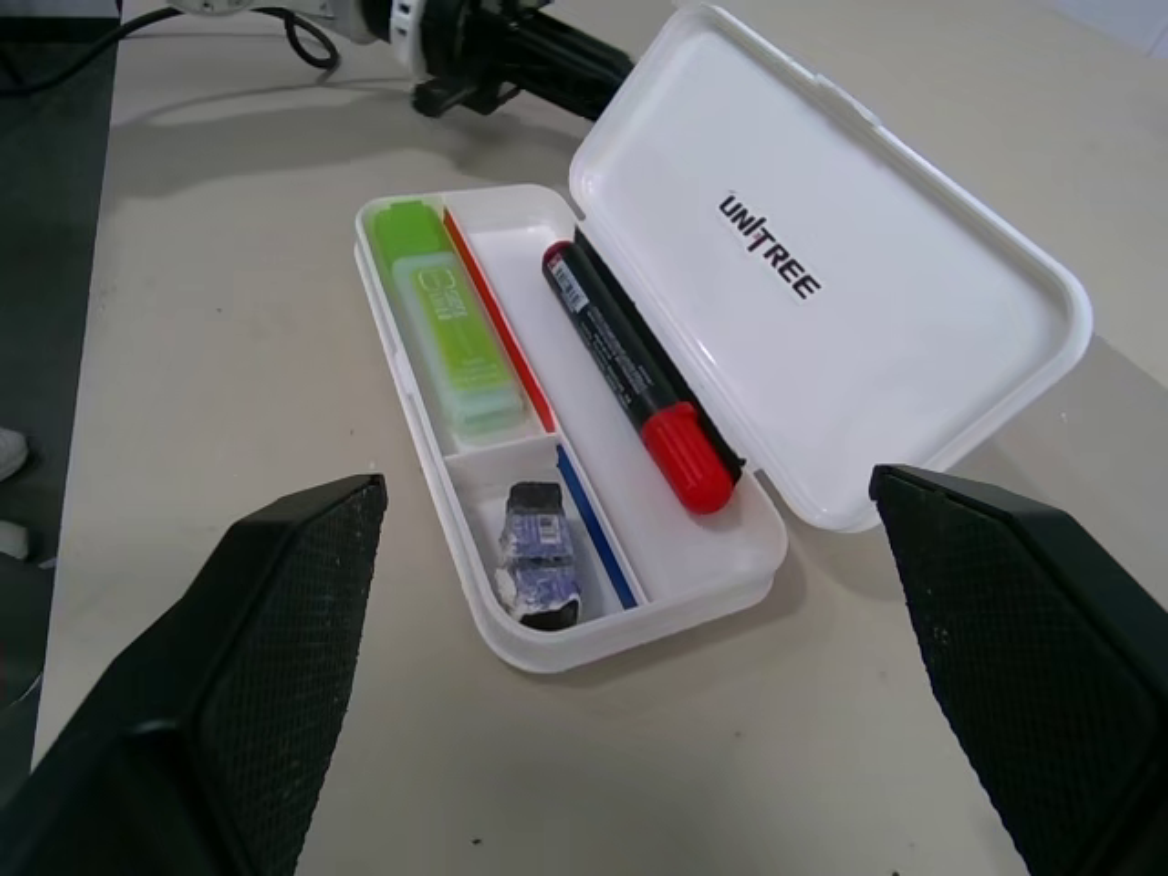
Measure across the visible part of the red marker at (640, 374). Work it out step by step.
Actual size ≈ 1.6 cm
Edge pixels: (613, 391), (656, 365)
Size in pixels = √((656 - 613)² + (391 - 365)²) = 50 px
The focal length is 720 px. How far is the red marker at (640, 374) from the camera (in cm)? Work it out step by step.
Distance = focal length × actual size / size in pixels = 720 × 1.6 / 50 = 23.0 cm
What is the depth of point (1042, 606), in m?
0.07
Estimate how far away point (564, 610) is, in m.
0.18
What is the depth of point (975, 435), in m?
0.18
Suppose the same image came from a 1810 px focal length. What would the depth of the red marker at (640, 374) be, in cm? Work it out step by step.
Distance = focal length × actual size / size in pixels = 1810 × 1.6 / 50 = 57.9 cm
